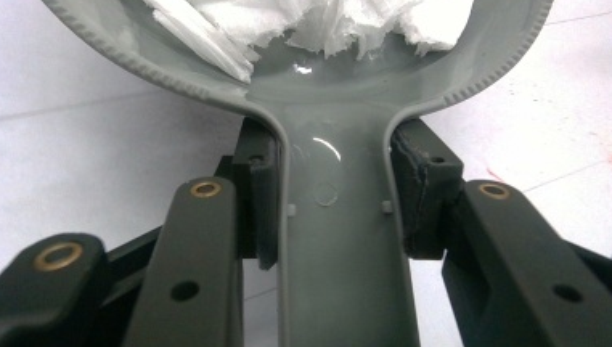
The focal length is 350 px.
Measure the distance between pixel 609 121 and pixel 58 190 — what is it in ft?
0.881

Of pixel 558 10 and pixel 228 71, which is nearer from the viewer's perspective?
pixel 228 71

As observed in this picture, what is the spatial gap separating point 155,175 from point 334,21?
0.279ft

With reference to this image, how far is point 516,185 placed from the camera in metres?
0.162

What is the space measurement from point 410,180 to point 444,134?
0.097 meters

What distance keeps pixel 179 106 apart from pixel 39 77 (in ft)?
0.178

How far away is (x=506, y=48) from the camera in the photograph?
9.4 centimetres

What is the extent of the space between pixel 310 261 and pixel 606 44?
0.848 feet

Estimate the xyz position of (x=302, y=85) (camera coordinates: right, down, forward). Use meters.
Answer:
(-0.001, -0.026, 0.104)

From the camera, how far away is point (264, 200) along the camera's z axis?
7.6cm

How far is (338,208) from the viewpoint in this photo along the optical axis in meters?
0.083

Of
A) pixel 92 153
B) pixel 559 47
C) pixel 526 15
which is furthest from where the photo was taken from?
pixel 559 47

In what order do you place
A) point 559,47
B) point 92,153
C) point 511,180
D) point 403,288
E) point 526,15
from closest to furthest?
point 403,288 < point 526,15 < point 92,153 < point 511,180 < point 559,47

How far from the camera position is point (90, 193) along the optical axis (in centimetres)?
12.4

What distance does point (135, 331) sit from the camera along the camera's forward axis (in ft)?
0.146

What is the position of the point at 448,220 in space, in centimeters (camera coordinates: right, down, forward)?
(3.1, 1.0, 7.6)

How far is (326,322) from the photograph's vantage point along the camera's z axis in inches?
2.83

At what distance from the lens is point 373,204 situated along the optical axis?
0.271 feet

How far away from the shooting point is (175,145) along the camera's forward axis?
0.138 metres

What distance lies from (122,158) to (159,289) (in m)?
0.097

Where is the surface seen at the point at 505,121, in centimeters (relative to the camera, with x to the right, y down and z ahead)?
(10.2, -2.7, 17.7)

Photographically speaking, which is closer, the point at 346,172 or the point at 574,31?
the point at 346,172

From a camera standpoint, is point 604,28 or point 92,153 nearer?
point 92,153
